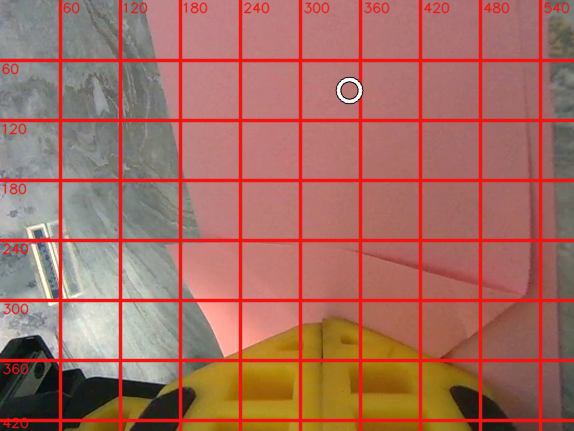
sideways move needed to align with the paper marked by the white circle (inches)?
Right 0.2in
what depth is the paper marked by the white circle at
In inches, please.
3.0in
